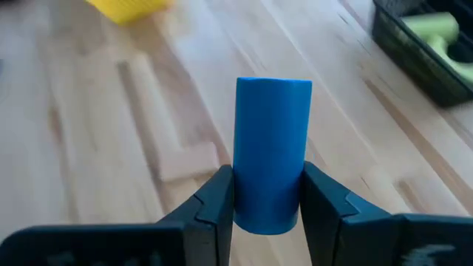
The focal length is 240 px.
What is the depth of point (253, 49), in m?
0.314
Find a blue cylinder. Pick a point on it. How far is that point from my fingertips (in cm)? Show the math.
Where the fingertips would meet: pixel (265, 174), depth ≈ 10.9 cm
Blue cylinder: pixel (273, 100), depth ≈ 8.6 cm
Forward = object depth − fingertip depth = 8.6 − 10.9 = -2.3 cm
Right of the fingertips ≈ 0.1 cm
Down from the fingertips ≈ -3.0 cm
Straight-line distance = √(forward² + right² + down²) = √((-2.3)² + 0.1² + (-3.0)²) = 3.8 cm
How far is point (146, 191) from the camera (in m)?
0.263
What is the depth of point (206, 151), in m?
0.271
